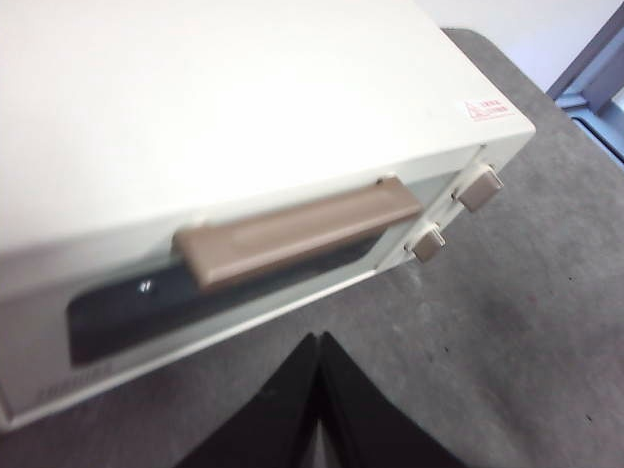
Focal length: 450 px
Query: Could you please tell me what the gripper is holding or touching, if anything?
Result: The gripper does not appear to be holding or touching anything.
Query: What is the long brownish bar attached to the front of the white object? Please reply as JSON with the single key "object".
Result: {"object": "handle"}
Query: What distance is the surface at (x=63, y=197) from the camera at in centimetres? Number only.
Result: 16.5
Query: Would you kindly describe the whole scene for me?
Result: A white, boxy appliance that looks like a small oven sits on a dark grey surface, with a dark window, a brownish handle and two squarish knobs on its front. A small label with red markings is on its top near one corner. The dark tip of the gripper shows at the bottom of the view, and a pale wall and a bluish frame are at the upper right.
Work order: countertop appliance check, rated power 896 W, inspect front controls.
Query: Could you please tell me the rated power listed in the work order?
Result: The rated power listed is 896 W.
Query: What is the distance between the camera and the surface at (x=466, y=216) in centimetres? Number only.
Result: 59.3
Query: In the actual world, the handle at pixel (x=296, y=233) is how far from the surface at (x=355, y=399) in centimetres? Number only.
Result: 13.1
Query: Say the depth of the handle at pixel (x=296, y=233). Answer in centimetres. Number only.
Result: 21.0
